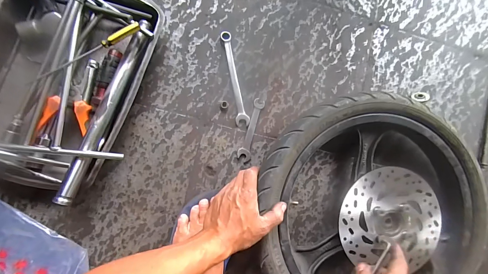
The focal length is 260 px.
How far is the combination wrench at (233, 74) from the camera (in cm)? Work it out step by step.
Opposite edges: (229, 31), (246, 125)
Actual size across the view ≈ 18.6 cm
Apparent size = sqrt((246 - 229)^2 + (125 - 31)^2) = 96 px
Distance = focal length * actual size / apparent size = 260 * 18.6 / 96 = 50.4 cm
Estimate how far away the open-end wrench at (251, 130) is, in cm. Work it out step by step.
Opposite edges: (259, 97), (242, 162)
Actual size across the view ≈ 13.0 cm
Apparent size = sqrt((259 - 242)^2 + (162 - 97)^2) = 67 px
Distance = focal length * actual size / apparent size = 260 * 13.0 / 67 = 50.4 cm
